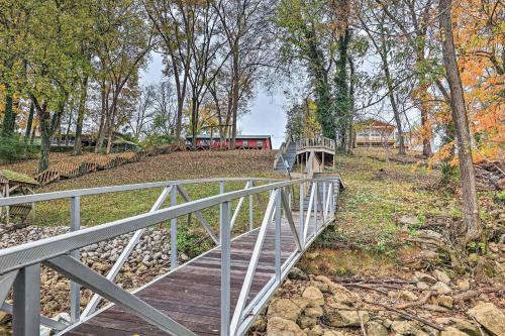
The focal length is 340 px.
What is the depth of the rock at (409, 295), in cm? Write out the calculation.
Endpoints: (401, 292), (418, 298)
Real size ≈ 30.5 cm
Size in pixels = √((418 - 401)² + (298 - 292)²) = 18 px
Distance = focal length · real size / size in pixels = 340 · 30.5 / 18 = 576.1 cm
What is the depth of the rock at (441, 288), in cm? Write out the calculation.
Endpoints: (430, 288), (450, 288)
Real size ≈ 33.8 cm
Size in pixels = 450 - 430 = 20 px
Distance = focal length · real size / size in pixels = 340 · 33.8 / 20 = 574.6 cm
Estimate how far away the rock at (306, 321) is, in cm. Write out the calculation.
Endpoints: (297, 321), (317, 321)
Real size ≈ 29.3 cm
Size in pixels = 317 - 297 = 20 px
Distance = focal length · real size / size in pixels = 340 · 29.3 / 20 = 498.1 cm
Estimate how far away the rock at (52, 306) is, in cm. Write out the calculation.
Endpoints: (42, 306), (61, 305)
Real size ≈ 32.1 cm
Size in pixels = √((61 - 42)² + (306 - 305)²) = 19 px
Distance = focal length · real size / size in pixels = 340 · 32.1 / 19 = 574.4 cm
